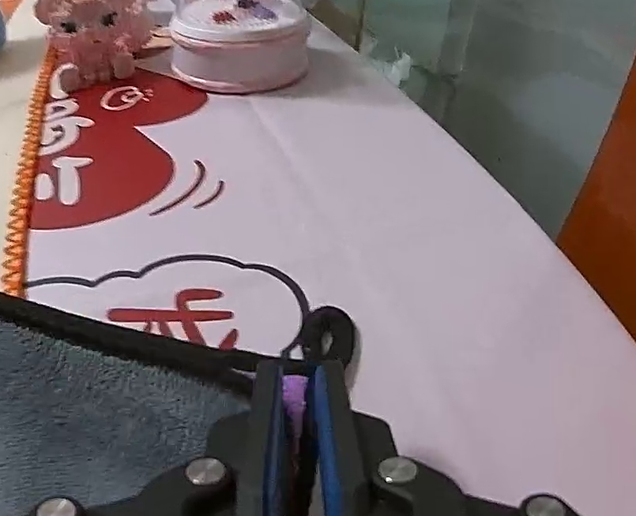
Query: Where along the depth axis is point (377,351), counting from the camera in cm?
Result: Around 18.4cm
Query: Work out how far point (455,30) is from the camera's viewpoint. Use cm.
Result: Around 49.1cm
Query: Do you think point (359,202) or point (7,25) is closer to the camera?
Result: Point (359,202)
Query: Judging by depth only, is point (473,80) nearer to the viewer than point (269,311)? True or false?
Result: False
